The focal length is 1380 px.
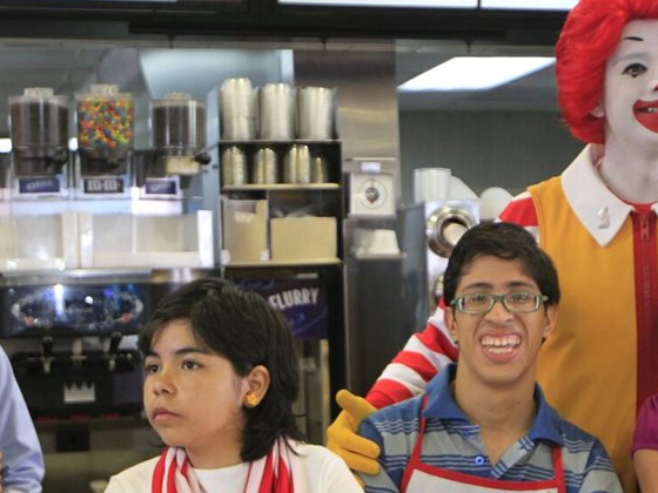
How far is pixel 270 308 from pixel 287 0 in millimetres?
2199

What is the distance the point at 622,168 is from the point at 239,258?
2.06 meters

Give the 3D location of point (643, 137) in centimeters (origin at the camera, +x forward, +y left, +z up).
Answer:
(238, -55, 19)

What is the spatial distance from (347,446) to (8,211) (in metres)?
2.32

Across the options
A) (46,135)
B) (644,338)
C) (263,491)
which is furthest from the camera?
(46,135)

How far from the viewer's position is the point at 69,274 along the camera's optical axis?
417cm

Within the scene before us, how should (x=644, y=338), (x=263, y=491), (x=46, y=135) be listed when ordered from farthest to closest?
(x=46, y=135), (x=644, y=338), (x=263, y=491)

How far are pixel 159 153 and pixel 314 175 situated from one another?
0.50 meters

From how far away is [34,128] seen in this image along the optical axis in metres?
4.10

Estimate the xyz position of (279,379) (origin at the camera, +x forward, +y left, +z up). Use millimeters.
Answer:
(2014, 71, -193)

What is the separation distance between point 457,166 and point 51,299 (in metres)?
5.67

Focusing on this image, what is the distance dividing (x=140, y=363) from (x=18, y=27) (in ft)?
3.43

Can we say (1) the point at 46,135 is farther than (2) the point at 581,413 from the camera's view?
Yes

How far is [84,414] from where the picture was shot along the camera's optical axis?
421cm

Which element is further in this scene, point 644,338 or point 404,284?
point 404,284

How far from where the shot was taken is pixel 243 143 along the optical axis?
173 inches

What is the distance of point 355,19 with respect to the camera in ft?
13.7

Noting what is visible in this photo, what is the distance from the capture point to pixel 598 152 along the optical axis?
2534 mm

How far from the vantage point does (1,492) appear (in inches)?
106

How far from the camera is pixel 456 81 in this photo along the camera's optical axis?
8.32m

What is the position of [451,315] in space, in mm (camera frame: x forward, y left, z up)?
(2147, -191, -107)

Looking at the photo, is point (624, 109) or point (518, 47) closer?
point (624, 109)

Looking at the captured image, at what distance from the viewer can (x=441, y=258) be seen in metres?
4.47
